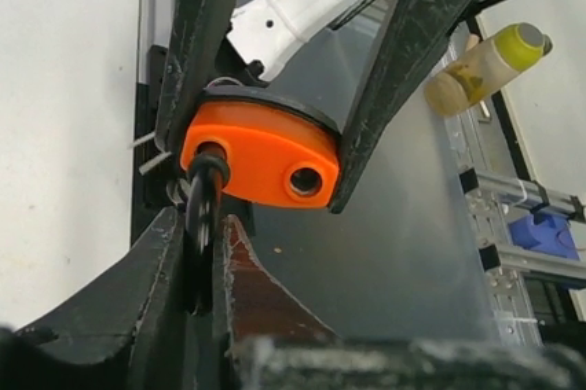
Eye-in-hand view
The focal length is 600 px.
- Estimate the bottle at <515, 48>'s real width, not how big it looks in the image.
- 7.2 cm
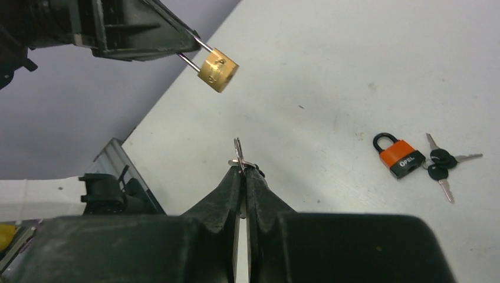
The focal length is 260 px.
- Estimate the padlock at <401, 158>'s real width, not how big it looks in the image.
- 4.3 cm
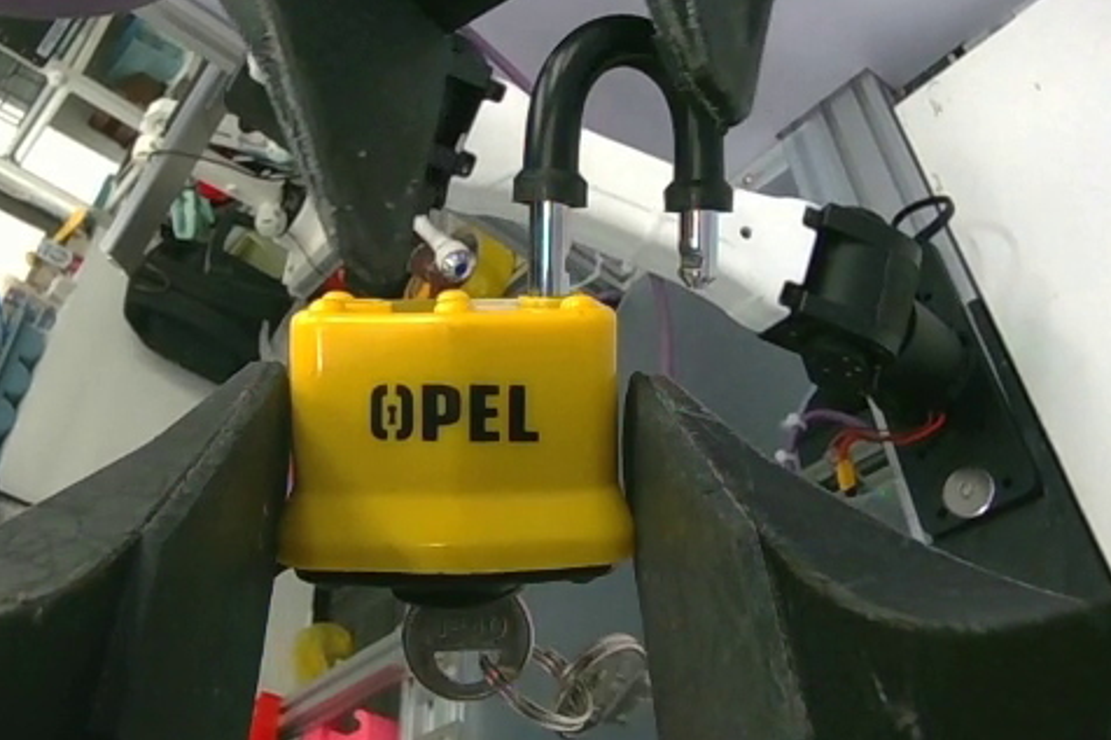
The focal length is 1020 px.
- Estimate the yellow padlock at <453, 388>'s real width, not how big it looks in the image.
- 4.3 cm
